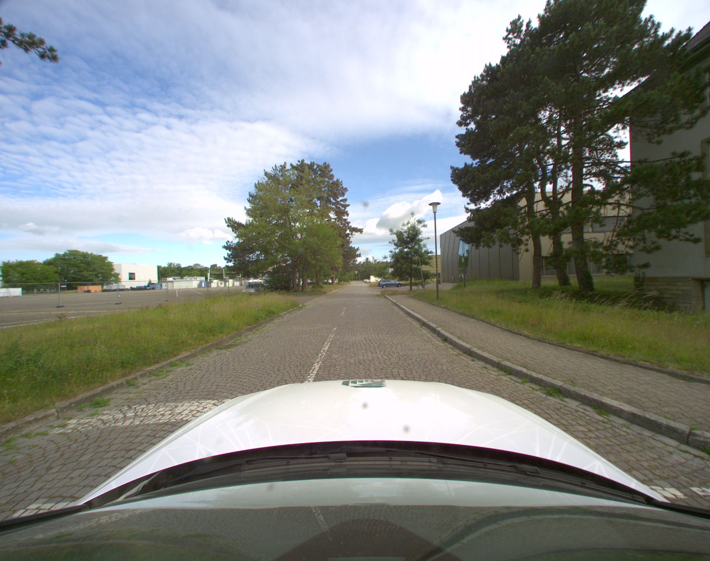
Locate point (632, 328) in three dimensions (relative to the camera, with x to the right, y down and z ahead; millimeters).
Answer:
(5074, 917, 4948)

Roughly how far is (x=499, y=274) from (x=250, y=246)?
100ft

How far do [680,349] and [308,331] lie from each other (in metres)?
7.75

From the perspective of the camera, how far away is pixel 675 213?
387 inches

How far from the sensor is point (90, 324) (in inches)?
334

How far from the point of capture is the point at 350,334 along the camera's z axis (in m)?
7.50

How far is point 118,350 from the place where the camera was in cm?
531

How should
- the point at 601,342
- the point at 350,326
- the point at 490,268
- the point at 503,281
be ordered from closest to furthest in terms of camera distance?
the point at 601,342
the point at 350,326
the point at 503,281
the point at 490,268

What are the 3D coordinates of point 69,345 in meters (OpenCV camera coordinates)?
(-6.30, 1.42, 5.77)

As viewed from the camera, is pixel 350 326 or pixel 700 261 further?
pixel 700 261

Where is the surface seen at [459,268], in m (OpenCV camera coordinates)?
(17.19, -1.79, 45.83)

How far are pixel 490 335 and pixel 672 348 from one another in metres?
2.94

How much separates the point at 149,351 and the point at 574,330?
908 cm

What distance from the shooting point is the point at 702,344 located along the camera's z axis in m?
3.99

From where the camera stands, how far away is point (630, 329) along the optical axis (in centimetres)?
488

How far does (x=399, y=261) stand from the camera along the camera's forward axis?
25041 mm

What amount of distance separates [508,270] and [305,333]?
97.2ft

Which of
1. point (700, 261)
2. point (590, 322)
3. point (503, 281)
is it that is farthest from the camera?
point (503, 281)

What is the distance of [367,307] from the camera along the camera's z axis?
14.9 meters

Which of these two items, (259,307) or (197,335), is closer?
(197,335)

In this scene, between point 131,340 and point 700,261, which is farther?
point 700,261

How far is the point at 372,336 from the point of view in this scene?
719 cm

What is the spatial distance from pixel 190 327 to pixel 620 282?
30838mm
